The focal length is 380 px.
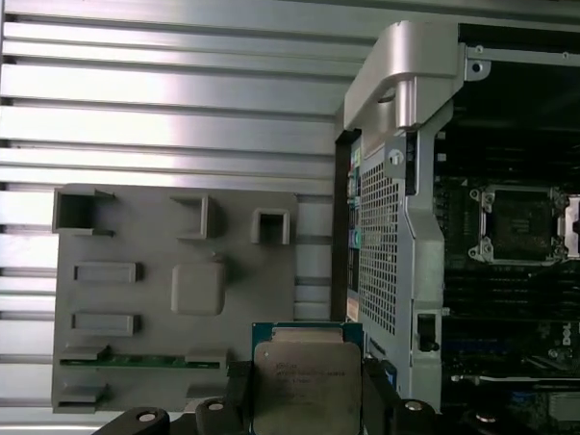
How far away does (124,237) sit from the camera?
13.74 inches

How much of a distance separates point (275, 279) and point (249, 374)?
21.7 cm

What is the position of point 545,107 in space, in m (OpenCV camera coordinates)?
(0.204, -0.088, 0.307)

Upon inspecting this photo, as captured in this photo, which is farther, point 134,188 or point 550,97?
point 134,188

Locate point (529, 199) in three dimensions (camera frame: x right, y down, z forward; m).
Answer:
(0.228, -0.017, 0.364)

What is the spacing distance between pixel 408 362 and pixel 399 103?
14.2cm

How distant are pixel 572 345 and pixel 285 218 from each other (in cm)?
30.4

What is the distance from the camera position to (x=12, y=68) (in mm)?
355

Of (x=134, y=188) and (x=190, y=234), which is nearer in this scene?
(x=190, y=234)

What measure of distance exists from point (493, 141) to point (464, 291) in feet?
0.472

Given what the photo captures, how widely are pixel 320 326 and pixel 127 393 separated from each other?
0.879ft

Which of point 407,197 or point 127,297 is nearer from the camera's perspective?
point 407,197

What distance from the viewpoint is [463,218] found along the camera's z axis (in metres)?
0.359

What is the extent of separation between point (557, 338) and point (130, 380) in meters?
0.405

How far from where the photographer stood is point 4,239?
0.347 meters

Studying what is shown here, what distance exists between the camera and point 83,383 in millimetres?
338

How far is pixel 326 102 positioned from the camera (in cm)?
37.7

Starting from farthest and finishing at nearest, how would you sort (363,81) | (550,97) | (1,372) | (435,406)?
(1,372) → (550,97) → (363,81) → (435,406)

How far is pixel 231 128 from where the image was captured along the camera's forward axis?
36.9cm

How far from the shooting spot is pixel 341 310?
0.350m

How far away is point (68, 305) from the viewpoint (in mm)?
340

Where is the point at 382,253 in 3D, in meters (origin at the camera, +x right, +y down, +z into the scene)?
(0.062, 0.024, 0.257)

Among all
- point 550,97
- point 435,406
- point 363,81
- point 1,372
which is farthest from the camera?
point 1,372
